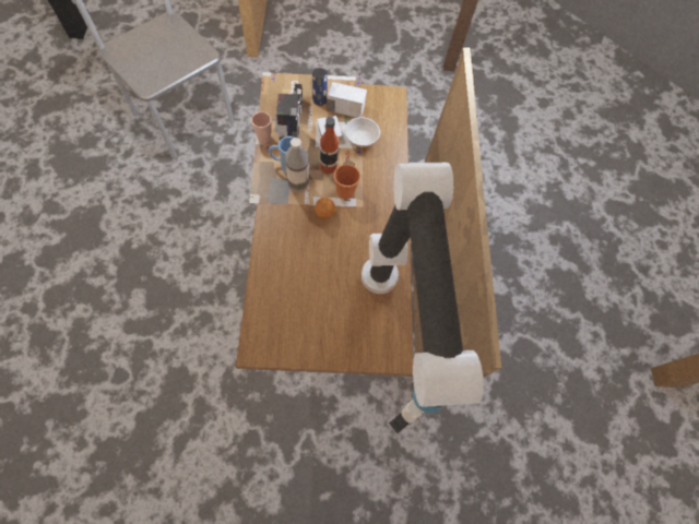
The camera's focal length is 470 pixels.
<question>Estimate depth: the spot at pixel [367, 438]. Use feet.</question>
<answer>about 6.6 feet</answer>
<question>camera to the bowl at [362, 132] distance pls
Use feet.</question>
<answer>about 5.5 feet</answer>
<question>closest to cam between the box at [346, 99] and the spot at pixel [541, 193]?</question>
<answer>the box at [346, 99]</answer>
